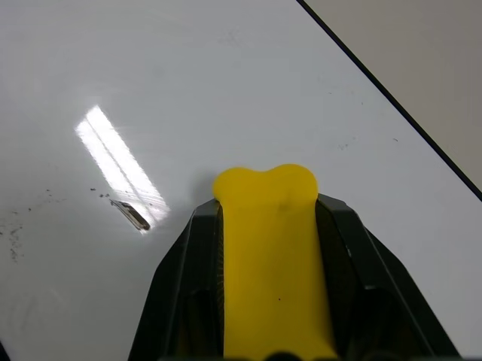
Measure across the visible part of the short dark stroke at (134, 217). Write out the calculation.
True span ≈ 1.6 cm
Endpoints: (116, 200), (147, 230)
Span in the image = sqrt((147 - 116)^2 + (230 - 200)^2) = 43 px
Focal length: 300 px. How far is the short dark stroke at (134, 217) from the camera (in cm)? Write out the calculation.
Distance from the camera = focal length * true span / span in the image = 300 * 1.6 / 43 = 11.2 cm
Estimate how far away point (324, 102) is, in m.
0.144
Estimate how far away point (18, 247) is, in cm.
9.7
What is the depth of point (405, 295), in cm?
6.1
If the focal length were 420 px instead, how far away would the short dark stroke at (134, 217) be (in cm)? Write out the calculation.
Distance from the camera = focal length * true span / span in the image = 420 * 1.6 / 43 = 15.6 cm
